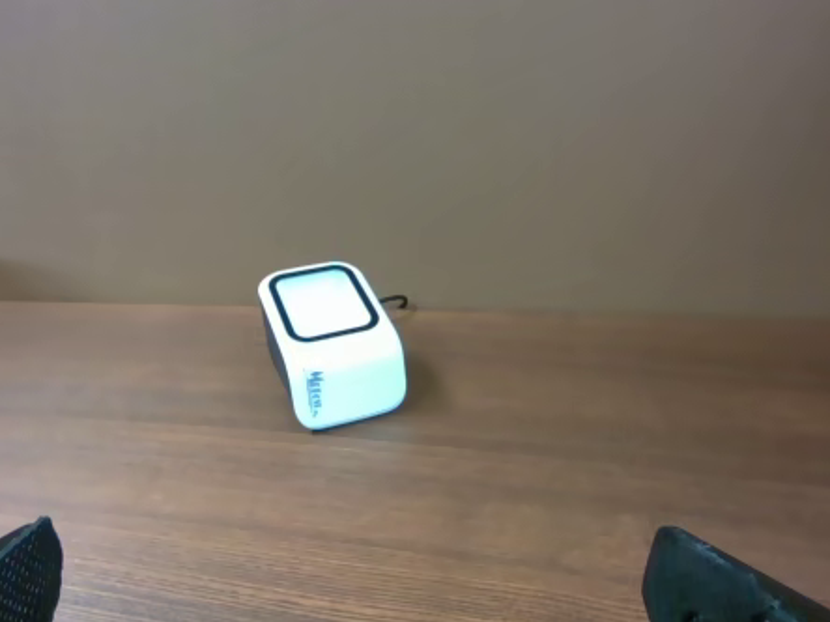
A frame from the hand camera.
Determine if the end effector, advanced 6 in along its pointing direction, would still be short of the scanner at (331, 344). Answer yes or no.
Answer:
Yes.
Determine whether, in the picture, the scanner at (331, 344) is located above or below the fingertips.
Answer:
In the picture, the scanner at (331, 344) is above the fingertips.
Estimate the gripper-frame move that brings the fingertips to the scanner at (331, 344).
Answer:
It's 0.7 in left, 4.8 in down and 13.0 in forward.
